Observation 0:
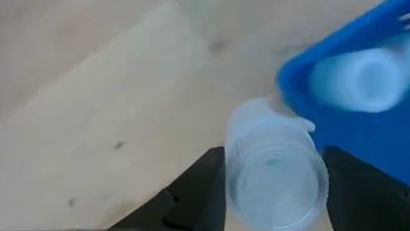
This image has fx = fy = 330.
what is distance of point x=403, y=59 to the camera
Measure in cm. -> 15.1 centimetres
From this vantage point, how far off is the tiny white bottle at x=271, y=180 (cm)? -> 9.8 centimetres
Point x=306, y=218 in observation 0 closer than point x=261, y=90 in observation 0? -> yes
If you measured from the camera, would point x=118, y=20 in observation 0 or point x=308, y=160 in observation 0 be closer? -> point x=308, y=160 in observation 0
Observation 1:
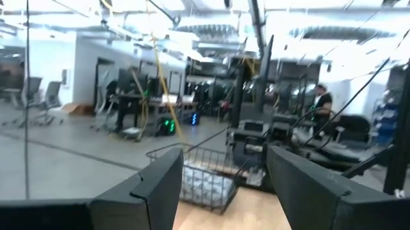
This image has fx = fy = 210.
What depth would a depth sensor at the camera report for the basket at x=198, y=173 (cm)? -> 60.5 centimetres
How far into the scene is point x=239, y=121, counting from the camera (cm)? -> 126.0 centimetres
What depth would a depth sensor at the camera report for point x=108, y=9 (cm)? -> 485.9 centimetres
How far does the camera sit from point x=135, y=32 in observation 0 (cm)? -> 21.1 centimetres
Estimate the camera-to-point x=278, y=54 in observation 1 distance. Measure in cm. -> 498.7 centimetres
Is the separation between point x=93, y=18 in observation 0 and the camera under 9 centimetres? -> no
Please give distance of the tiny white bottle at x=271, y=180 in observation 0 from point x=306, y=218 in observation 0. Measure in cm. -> 1.6 centimetres
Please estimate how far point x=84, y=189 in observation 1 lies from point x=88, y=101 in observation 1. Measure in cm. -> 391.1 centimetres
